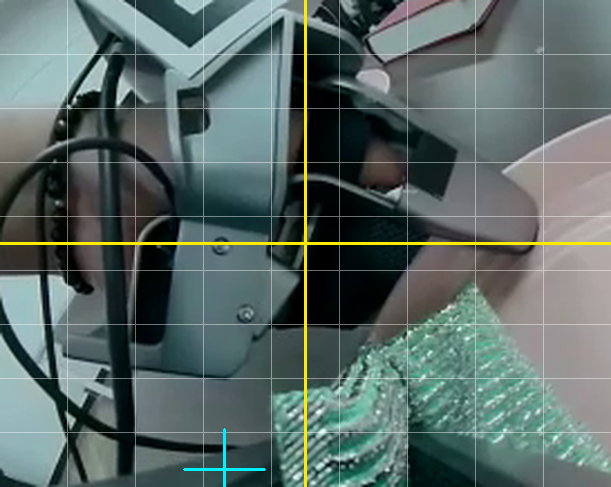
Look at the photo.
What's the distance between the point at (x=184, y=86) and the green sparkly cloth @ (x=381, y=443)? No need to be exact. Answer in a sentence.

The actual distance between the point at (x=184, y=86) and the green sparkly cloth @ (x=381, y=443) is close to 0.11 m.

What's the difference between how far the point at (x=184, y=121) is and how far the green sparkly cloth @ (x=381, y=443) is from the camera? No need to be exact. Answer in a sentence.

The point at (x=184, y=121) sits deeper in the scene than the green sparkly cloth @ (x=381, y=443), by 0.05 m.

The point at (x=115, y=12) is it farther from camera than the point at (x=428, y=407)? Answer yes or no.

Yes.

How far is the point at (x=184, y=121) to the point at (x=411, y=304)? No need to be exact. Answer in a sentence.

The point at (x=411, y=304) lies at a distance from the point at (x=184, y=121) of about 0.11 m.

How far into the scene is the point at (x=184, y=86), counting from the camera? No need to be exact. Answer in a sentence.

The depth of the point at (x=184, y=86) is 0.10 m.

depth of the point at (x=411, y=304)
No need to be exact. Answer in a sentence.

The point at (x=411, y=304) has a depth from the camera of 0.14 m.

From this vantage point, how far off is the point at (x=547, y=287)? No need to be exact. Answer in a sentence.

The camera sees the point at (x=547, y=287) at a depth of 0.12 m.

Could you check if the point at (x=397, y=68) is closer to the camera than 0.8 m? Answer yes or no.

Yes.

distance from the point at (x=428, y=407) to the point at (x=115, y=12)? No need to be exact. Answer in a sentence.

As the crow flies, the point at (x=428, y=407) to the point at (x=115, y=12) is 0.17 m.

